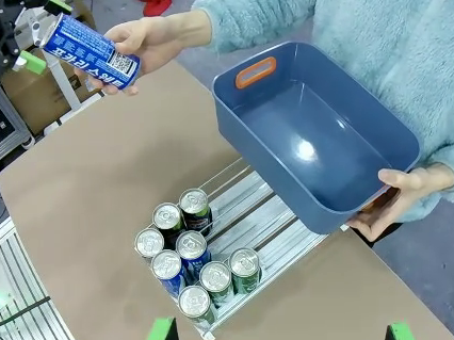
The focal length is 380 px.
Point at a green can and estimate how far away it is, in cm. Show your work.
Position in the image: (244, 261)
Endpoints: (232, 273), (260, 268)
Apparent size = sqrt((260 - 232)**2 + (273 - 268)**2) = 28 px
Real size ~ 4.7 cm
Depth = focal length * real size / apparent size = 380 * 4.7 / 28 = 63.8 cm
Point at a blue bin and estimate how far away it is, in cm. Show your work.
Position in the image: (317, 135)
Endpoints: (248, 59), (375, 196)
Apparent size = sqrt((375 - 248)**2 + (196 - 59)**2) = 187 px
Real size ~ 29.7 cm
Depth = focal length * real size / apparent size = 380 * 29.7 / 187 = 60.4 cm
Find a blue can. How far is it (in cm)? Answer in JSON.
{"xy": [78, 45], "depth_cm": 38.9}
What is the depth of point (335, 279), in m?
0.759
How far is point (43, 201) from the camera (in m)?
0.798
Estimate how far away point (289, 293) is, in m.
0.743
